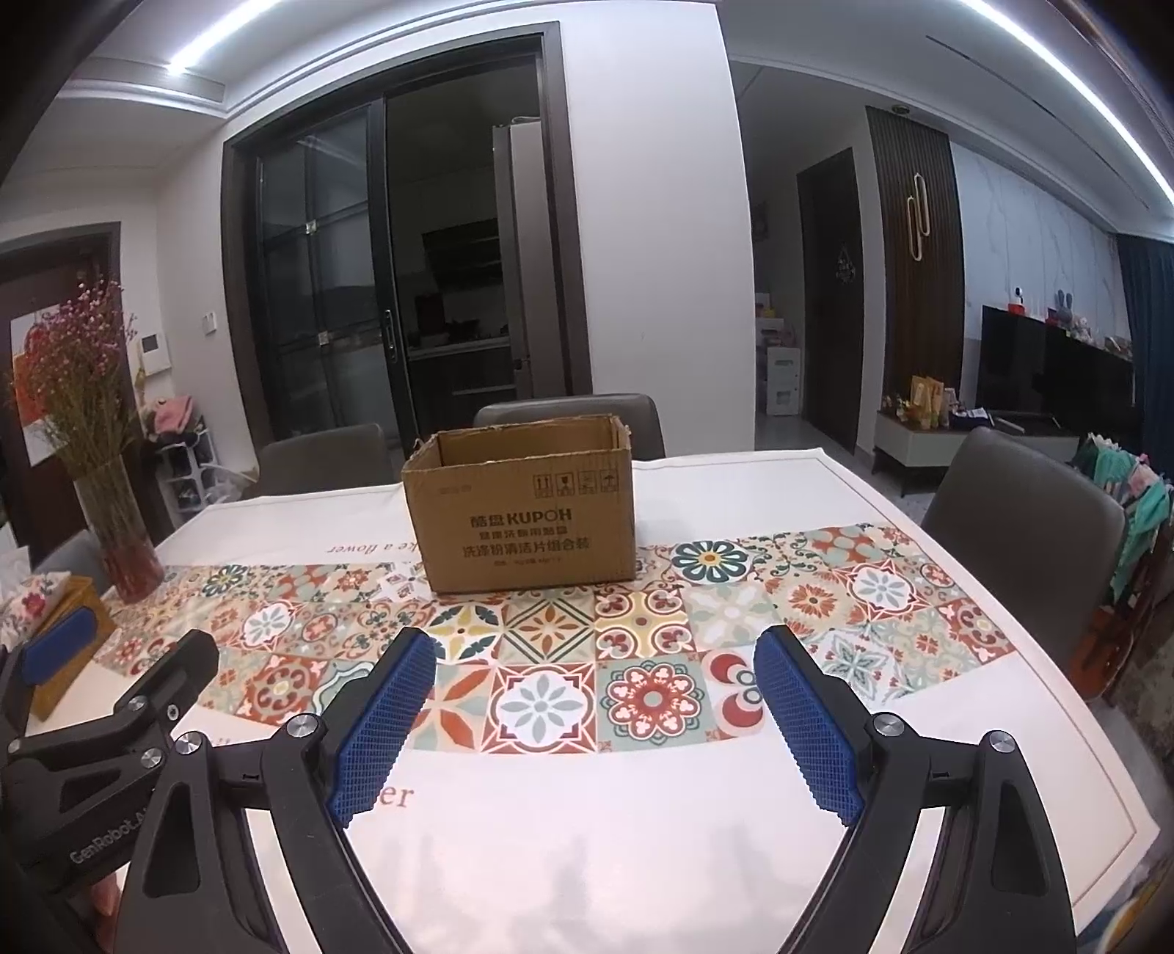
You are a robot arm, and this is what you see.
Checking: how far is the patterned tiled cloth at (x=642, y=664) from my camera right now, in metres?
0.38 m
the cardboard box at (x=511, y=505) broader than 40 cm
no
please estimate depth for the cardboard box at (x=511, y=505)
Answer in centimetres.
44 cm
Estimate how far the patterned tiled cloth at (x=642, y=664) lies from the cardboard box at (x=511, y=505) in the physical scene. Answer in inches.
8 in
